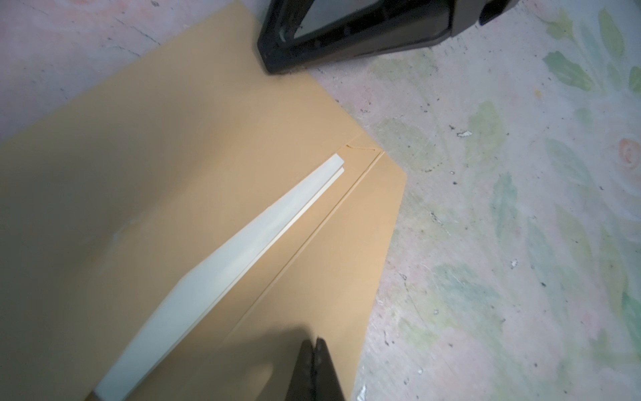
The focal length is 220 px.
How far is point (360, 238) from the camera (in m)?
0.113
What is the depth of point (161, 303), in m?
0.086
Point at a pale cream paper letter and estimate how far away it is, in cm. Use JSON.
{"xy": [243, 250], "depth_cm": 9.7}
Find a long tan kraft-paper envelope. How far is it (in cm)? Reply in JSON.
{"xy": [139, 156], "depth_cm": 9.5}
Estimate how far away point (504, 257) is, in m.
0.133
